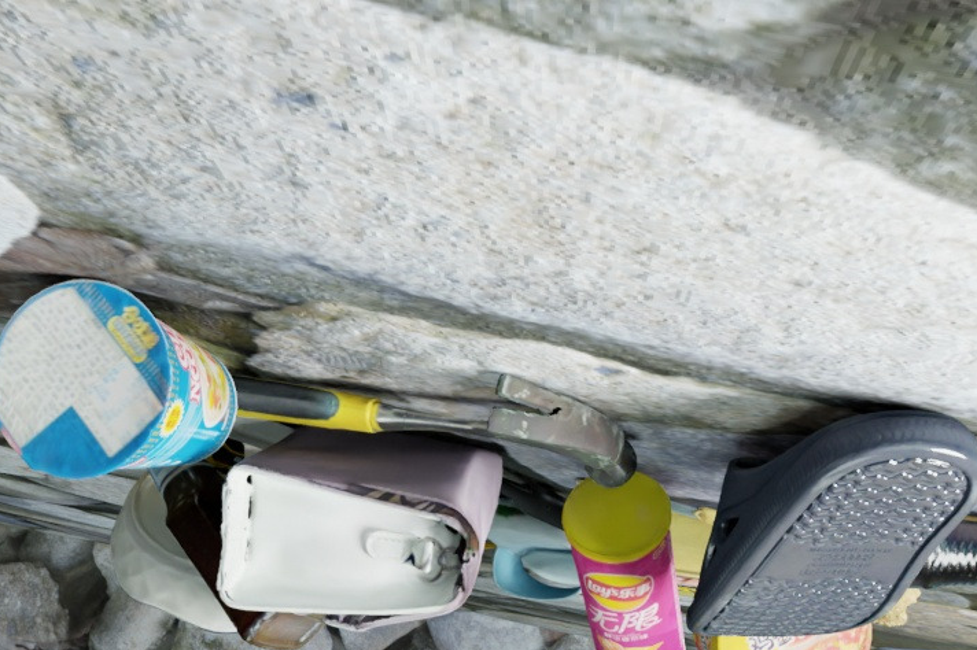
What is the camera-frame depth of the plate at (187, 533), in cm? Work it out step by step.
Edge pixels: (190, 464), (276, 649)
True size parallel to the image plane ≈ 15.3 cm
Size in pixels = √((276 − 190)² + (649 − 464)²) = 204 px
Focal length ≈ 1260 px
Depth = focal length × true size / size in pixels = 1260 × 15.3 / 204 = 94.5 cm
